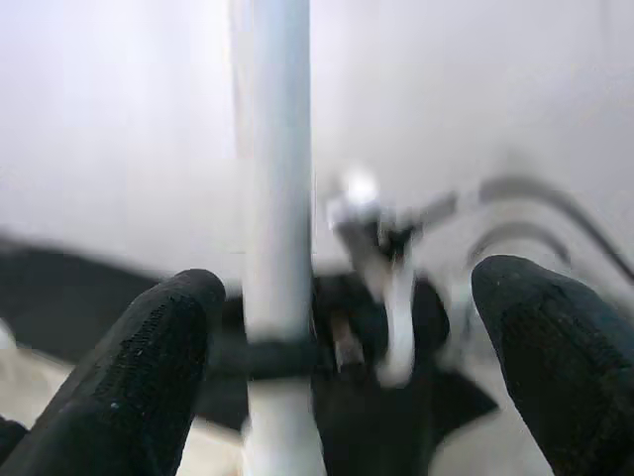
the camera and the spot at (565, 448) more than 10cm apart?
No.
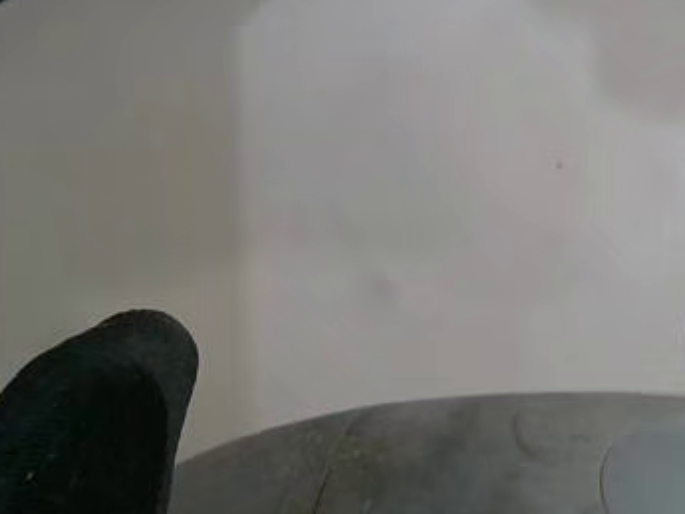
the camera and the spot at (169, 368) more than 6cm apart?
Yes.
